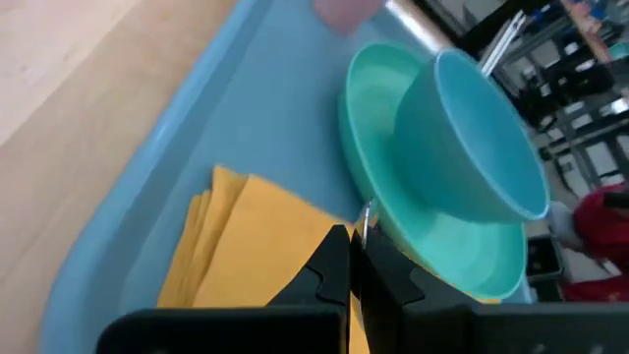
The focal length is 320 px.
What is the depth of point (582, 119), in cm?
339.2
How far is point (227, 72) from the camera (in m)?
0.214
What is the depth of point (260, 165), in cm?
20.4
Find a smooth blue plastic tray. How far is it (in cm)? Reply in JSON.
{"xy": [248, 119], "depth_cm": 21.3}
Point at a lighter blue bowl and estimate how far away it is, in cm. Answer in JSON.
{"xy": [468, 162], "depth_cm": 20.5}
